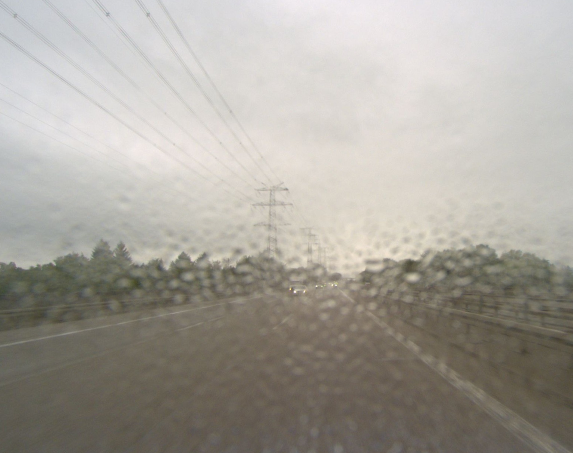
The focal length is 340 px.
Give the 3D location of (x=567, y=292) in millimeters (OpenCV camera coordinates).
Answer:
(28456, 6453, 30410)

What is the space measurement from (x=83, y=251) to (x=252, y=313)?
68875 millimetres

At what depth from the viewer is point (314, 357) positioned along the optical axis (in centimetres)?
723

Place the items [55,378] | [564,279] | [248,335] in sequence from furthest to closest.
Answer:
[564,279]
[248,335]
[55,378]

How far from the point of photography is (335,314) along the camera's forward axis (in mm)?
16849

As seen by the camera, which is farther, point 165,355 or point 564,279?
point 564,279

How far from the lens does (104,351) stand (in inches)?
380

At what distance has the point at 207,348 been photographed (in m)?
9.39

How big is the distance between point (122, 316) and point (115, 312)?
271 cm

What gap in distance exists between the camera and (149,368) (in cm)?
728

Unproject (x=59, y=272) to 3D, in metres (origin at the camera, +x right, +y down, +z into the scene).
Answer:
(-36.20, 7.99, 59.76)

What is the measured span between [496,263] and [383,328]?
6705cm

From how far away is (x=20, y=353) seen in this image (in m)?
9.91

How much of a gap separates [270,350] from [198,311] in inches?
624

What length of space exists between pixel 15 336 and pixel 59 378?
29.8ft

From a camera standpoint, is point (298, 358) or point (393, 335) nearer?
point (298, 358)

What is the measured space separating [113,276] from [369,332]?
63.8m

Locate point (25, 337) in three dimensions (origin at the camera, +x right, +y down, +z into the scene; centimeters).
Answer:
(-963, 423, 1350)

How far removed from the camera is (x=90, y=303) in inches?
905

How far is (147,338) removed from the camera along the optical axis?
11541 millimetres

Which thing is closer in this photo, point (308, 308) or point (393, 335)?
point (393, 335)

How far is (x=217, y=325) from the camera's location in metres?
14.7

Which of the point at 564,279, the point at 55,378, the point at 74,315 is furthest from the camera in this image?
the point at 564,279
